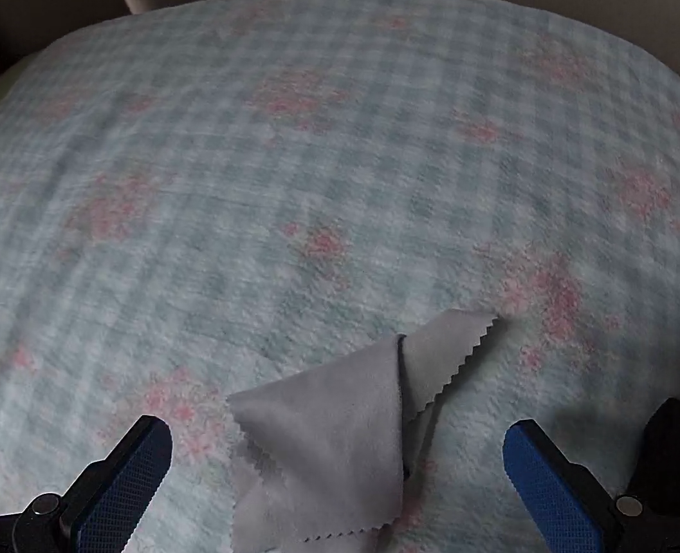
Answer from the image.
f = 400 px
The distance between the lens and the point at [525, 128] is 17.7 cm.
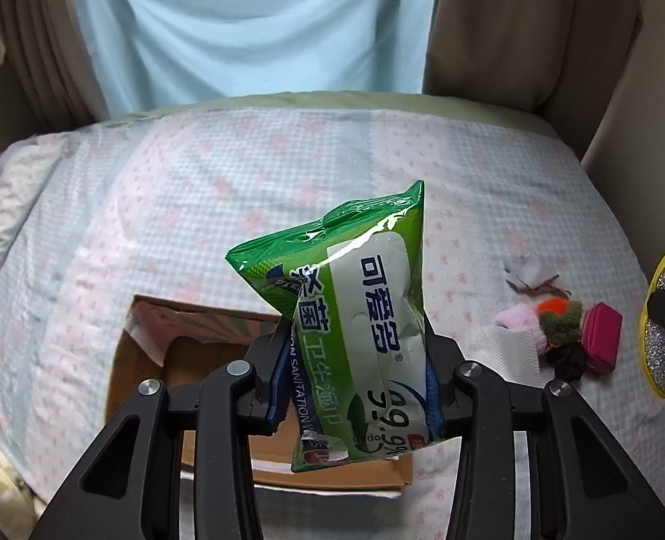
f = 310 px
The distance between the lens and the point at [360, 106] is 65.8 cm.
